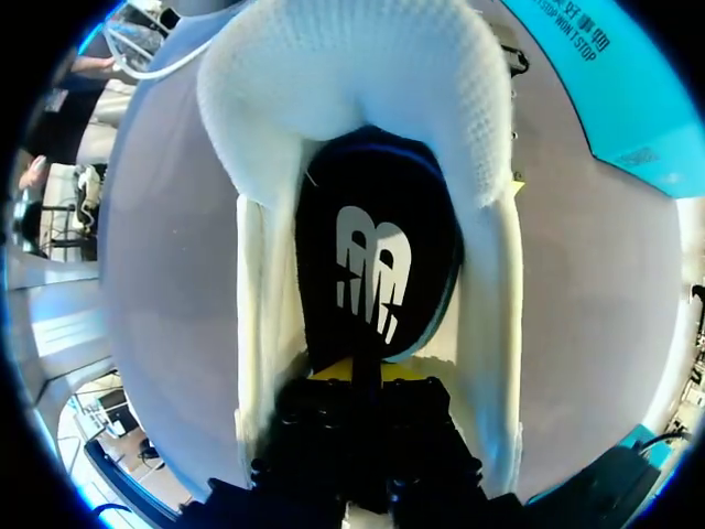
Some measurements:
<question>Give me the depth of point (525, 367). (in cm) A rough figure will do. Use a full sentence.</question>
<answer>Point (525, 367) is at a depth of 13 cm.</answer>
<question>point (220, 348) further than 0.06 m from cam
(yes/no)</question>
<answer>yes</answer>
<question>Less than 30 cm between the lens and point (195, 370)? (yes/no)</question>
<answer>yes</answer>
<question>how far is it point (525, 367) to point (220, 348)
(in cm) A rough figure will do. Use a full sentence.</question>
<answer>The distance of point (525, 367) from point (220, 348) is about 23 cm.</answer>
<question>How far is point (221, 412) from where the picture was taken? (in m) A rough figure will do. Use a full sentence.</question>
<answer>Looking through the camera, point (221, 412) is about 0.15 m away.</answer>
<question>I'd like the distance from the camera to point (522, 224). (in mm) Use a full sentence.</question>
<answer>From the viewpoint of this photo, point (522, 224) is 122 mm away.</answer>
